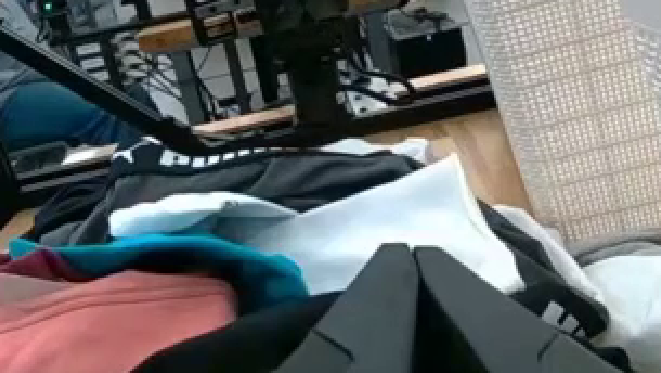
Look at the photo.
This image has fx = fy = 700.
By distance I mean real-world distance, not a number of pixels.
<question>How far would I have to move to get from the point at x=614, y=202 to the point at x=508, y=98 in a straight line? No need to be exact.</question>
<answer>About 4 in</answer>
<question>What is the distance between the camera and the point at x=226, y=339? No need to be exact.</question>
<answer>About 10 in</answer>
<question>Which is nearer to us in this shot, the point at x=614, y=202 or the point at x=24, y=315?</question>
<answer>The point at x=24, y=315</answer>
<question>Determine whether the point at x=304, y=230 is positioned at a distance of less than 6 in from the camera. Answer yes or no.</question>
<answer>No</answer>
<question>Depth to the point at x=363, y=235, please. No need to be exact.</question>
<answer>About 14 in</answer>
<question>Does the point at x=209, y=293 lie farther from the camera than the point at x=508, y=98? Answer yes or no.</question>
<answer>No</answer>
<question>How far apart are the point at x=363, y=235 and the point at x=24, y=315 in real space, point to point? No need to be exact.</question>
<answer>About 6 in</answer>
